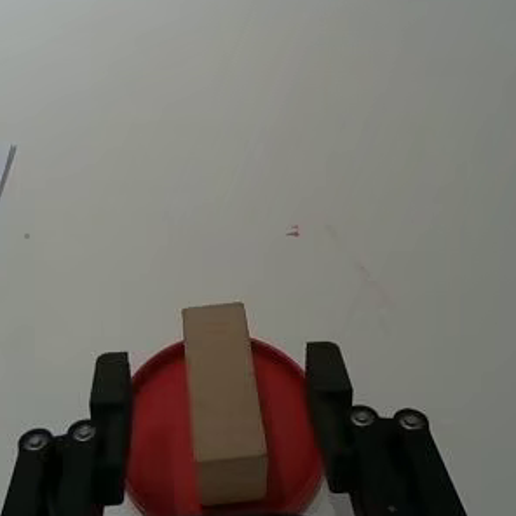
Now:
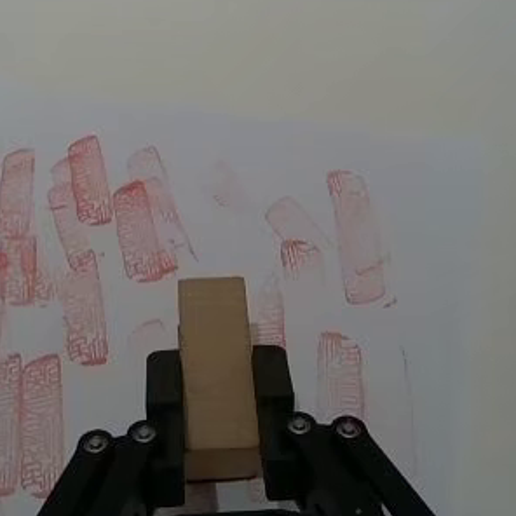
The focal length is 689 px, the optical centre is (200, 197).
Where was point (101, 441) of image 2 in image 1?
on the gripper
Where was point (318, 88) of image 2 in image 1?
out of view
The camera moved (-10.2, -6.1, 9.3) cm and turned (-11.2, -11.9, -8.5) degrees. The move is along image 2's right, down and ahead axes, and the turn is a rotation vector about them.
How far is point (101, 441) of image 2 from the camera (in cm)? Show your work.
In image 1: it moves with the camera, so can't triangulate
Depth by eye ~ 15.1 cm
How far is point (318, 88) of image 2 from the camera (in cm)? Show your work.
In image 1: out of view, so can't triangulate
Depth by eye ~ 22.6 cm
